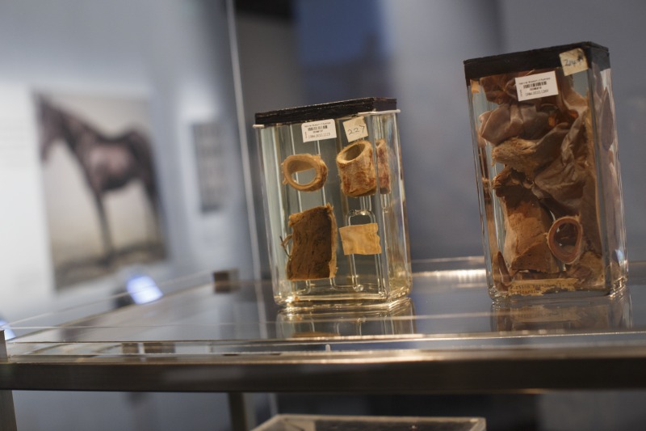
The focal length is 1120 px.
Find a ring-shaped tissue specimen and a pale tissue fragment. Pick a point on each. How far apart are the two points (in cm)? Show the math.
Ring-shaped tissue specimen: pixel (357, 170), depth ≈ 108.8 cm
Pale tissue fragment: pixel (360, 239), depth ≈ 110.1 cm
Offset across the image ≈ 6.8 cm
Depth offset = 110.1 - 108.8 = 1.3 cm
Total distance = √(offset across the image² + depth offset²) = √(6.8² + 1.3²) = 6.9 cm
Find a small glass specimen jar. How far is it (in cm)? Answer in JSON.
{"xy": [547, 171], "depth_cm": 102.1}
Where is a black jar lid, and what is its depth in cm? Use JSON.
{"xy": [534, 60], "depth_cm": 102.1}
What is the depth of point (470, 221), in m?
1.494
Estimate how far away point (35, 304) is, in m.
1.244
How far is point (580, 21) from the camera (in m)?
1.394
